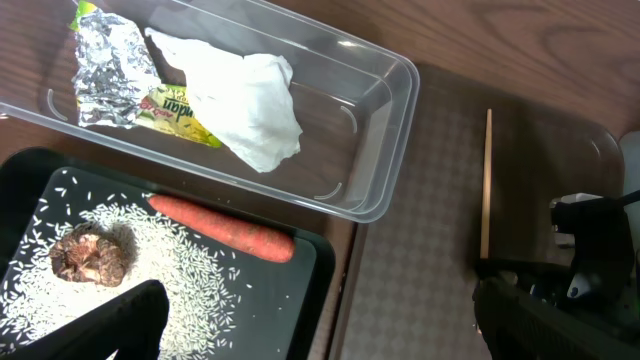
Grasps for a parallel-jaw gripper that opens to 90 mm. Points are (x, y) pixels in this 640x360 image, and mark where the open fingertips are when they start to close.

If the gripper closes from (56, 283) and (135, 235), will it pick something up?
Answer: Yes

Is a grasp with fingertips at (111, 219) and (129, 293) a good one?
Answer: Yes

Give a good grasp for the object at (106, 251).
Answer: [[86, 293], [105, 221]]

